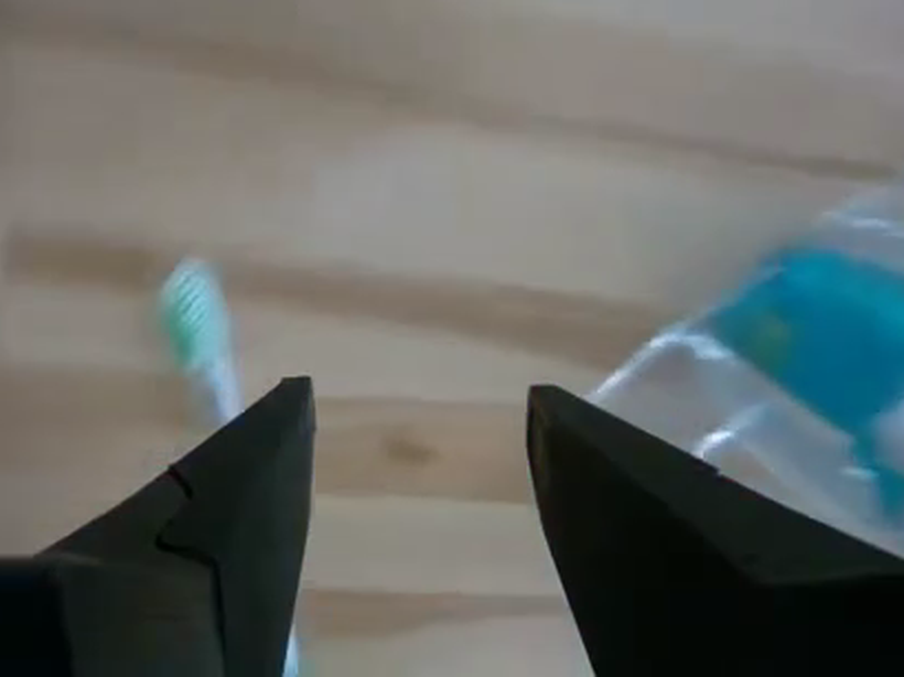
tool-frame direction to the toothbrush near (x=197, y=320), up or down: Down
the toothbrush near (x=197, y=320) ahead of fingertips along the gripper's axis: 0.11 meters
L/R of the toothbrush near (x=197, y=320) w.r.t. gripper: Left
